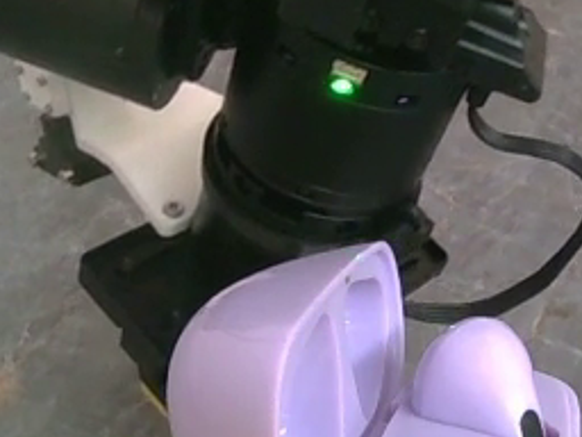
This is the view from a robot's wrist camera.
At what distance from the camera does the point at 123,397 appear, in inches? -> Around 14.2 inches.
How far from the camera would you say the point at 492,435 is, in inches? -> Around 3.3 inches.
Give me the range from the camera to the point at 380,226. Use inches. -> Around 9.4 inches.
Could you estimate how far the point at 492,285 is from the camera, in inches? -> Around 16.2 inches.
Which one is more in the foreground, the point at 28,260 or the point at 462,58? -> The point at 462,58.
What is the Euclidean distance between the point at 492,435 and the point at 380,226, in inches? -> Around 6.1 inches.
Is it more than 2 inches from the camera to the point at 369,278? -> Yes.
